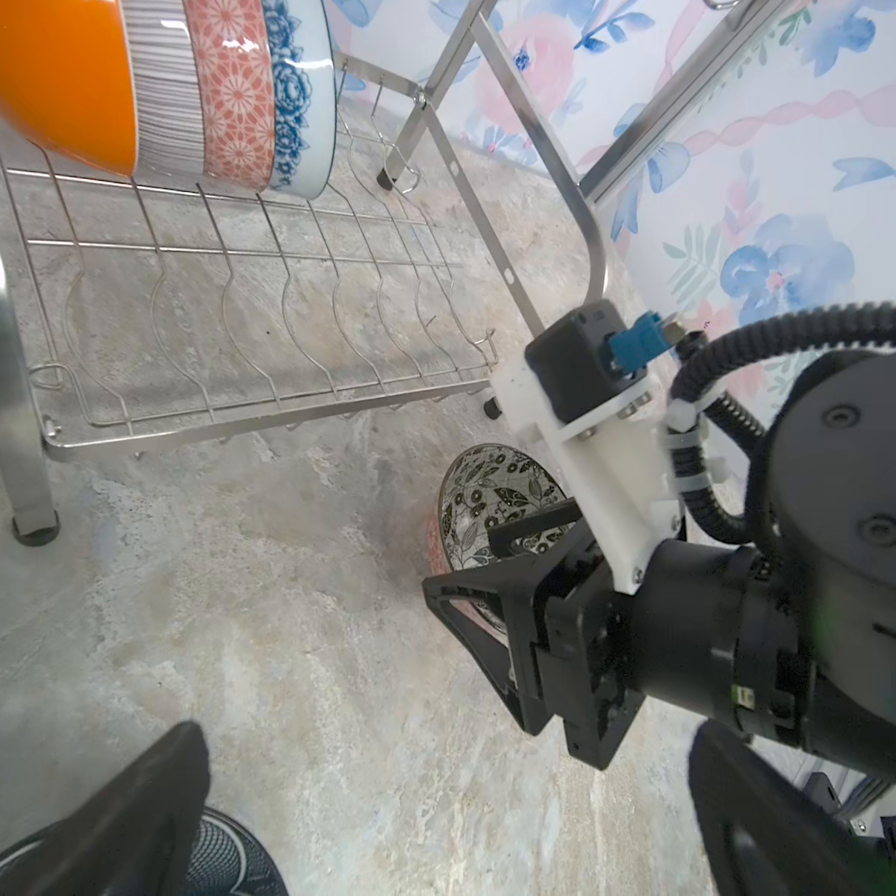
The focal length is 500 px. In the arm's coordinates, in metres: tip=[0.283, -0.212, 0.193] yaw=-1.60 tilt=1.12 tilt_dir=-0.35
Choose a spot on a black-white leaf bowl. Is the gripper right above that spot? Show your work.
Black-white leaf bowl: at (487, 497)
Where the gripper would land: (224, 777)
Offset right in the picture ≈ 0.133 m
Offset up in the picture ≈ 0.155 m
Picture right, in the arm's axes = (cos(yaw), sin(yaw)) = (cos(-1.60), sin(-1.60)) = (-0.029, -1.000)
Picture up, in the arm's axes = (-sin(yaw), cos(yaw)) = (1.000, -0.029)
Move = offset right × picture right + offset up × picture up = 0.133 × (-0.029, -1.000) + 0.155 × (1.000, -0.029) = (0.151, -0.137) m
Target = tip + move = (0.283, -0.212) + (0.151, -0.137) = (0.434, -0.349) m
Length of the move = √(0.151² + (-0.137)²) = 0.204 m
Lined up (within 0.02 m)? 0.204 ≥ 0.02, so no
